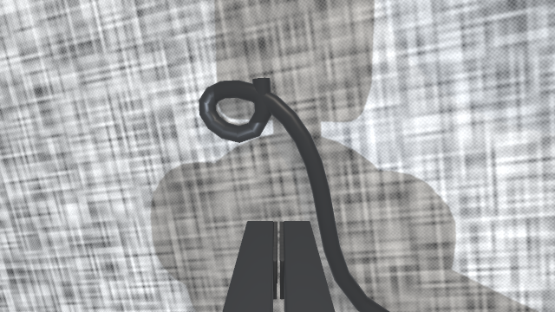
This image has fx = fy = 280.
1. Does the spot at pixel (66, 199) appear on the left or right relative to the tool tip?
left
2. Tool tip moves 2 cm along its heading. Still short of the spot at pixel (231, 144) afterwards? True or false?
true
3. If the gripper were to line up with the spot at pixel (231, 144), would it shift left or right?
left
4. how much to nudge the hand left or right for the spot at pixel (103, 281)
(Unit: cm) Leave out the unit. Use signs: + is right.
-8.5
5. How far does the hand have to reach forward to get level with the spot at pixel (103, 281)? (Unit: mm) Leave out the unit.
39
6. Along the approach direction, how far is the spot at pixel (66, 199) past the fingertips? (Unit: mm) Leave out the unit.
50
